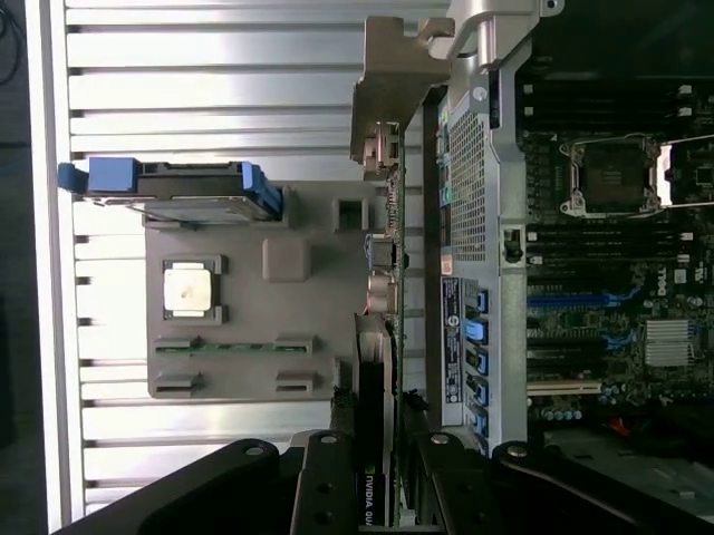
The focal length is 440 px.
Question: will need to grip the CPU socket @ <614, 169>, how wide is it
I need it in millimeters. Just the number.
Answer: 82

